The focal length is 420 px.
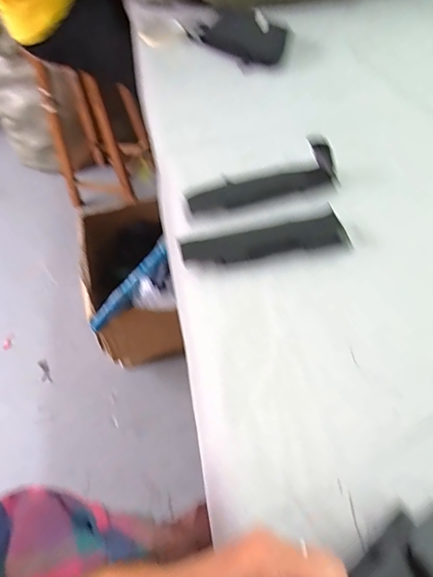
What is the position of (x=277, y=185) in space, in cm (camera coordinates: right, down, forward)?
(8.0, -13.4, 54.8)

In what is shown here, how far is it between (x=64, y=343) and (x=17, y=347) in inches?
5.71

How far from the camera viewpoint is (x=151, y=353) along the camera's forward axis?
1185mm

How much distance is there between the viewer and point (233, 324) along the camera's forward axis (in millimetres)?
442

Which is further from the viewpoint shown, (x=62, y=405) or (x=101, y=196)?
(x=101, y=196)

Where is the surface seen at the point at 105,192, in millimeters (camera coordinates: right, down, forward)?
(-404, -350, 1530)

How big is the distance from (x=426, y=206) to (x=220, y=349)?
30.4 cm

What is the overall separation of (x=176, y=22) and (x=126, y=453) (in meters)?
1.026

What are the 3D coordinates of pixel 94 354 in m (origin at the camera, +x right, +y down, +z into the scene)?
(-0.368, 0.200, 1.269)

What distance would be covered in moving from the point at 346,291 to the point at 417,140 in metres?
0.545

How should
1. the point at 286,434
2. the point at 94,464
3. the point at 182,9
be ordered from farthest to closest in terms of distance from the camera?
the point at 94,464
the point at 182,9
the point at 286,434

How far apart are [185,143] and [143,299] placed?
0.425 meters

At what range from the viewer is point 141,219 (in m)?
1.235

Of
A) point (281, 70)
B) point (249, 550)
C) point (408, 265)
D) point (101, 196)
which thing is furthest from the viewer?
point (101, 196)

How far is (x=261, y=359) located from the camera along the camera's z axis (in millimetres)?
414

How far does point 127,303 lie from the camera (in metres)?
1.007

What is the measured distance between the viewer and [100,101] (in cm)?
130.1

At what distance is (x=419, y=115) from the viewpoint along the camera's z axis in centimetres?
83.7

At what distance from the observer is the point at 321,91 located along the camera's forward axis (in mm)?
780

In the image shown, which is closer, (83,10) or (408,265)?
(408,265)

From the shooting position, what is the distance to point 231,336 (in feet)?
1.425

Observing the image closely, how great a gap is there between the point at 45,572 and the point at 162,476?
2.975 ft

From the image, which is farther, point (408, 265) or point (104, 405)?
point (104, 405)
